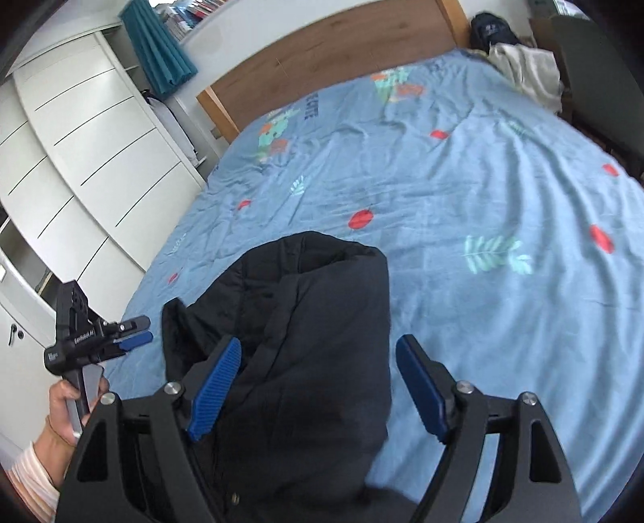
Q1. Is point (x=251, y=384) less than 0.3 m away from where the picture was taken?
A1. Yes

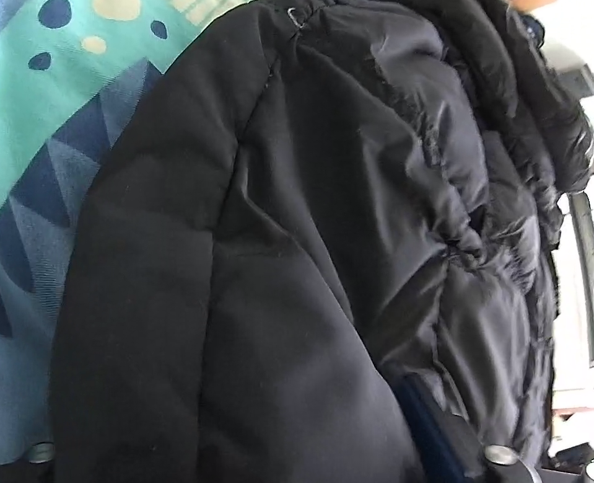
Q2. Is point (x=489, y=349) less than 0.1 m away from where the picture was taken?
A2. No

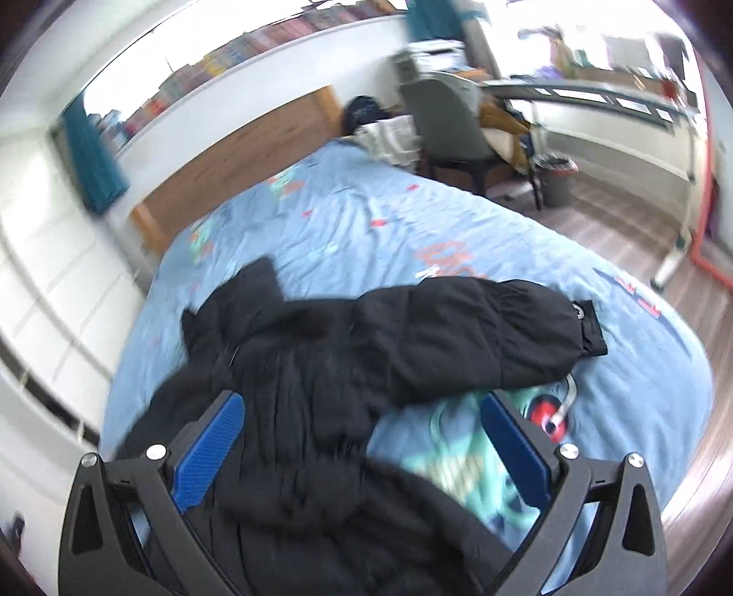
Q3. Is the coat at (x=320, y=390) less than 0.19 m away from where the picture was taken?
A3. No

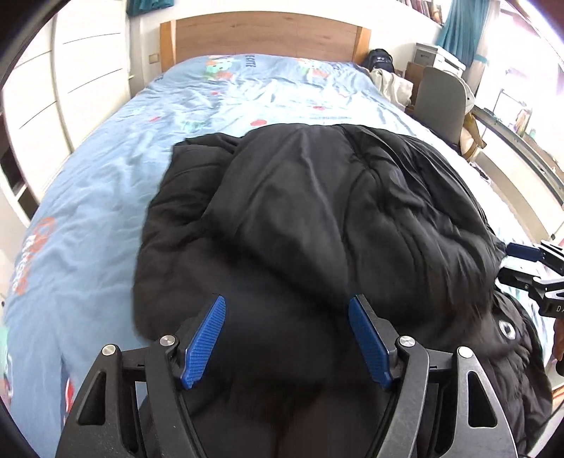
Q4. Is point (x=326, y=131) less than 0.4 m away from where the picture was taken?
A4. Yes

